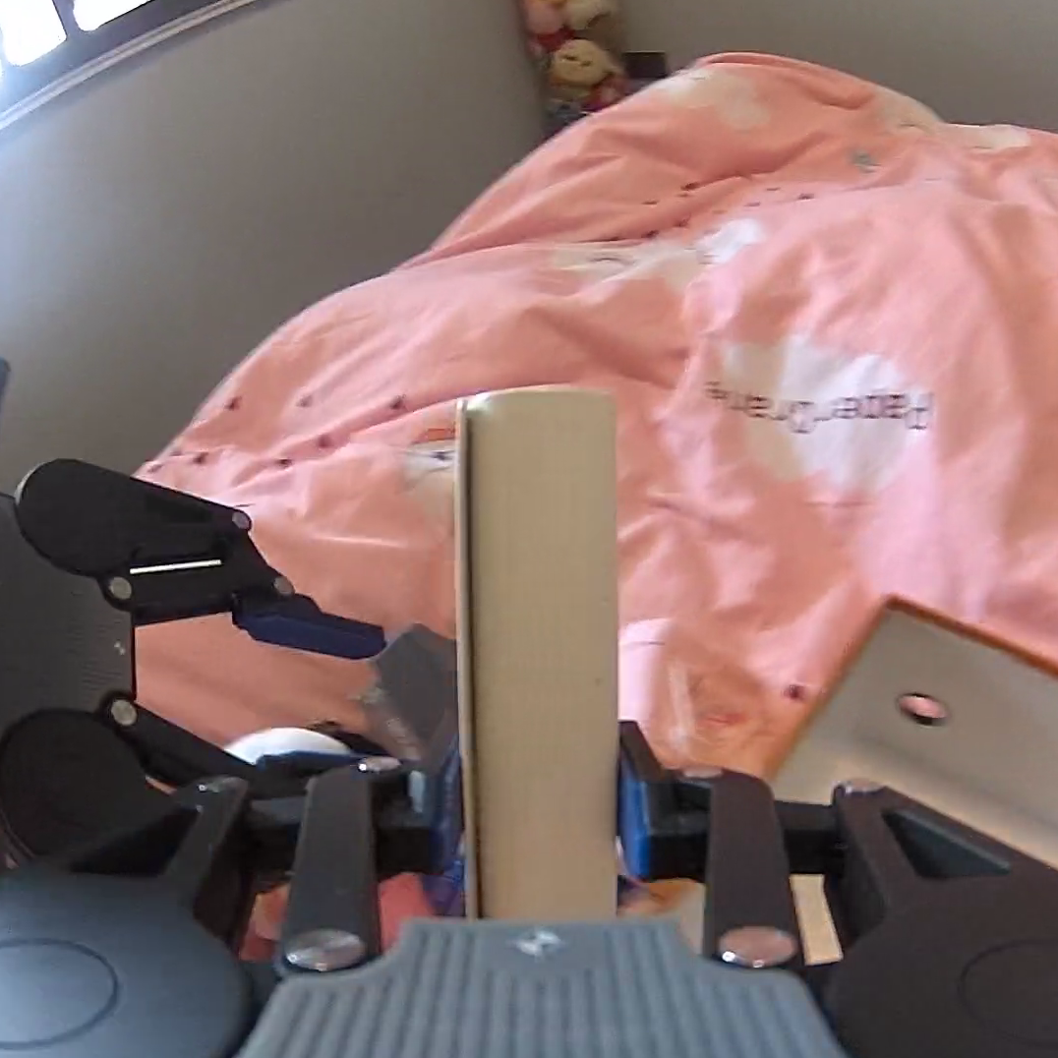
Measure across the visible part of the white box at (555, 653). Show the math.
Physical size ≈ 2.6 cm
Endpoints: (457, 655), (616, 653)
Size in pixels = √((616 - 457)² + (655 - 653)²) = 159 px
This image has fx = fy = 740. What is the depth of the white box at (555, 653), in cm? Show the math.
Distance from the camera = focal length · physical size / size in pixels = 740 · 2.6 / 159 = 12.1 cm
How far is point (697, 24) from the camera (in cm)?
161.0
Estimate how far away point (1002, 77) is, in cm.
124.8
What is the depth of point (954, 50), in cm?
127.6
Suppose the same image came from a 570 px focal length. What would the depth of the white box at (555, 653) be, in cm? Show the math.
Distance from the camera = focal length · physical size / size in pixels = 570 · 2.6 / 159 = 9.3 cm
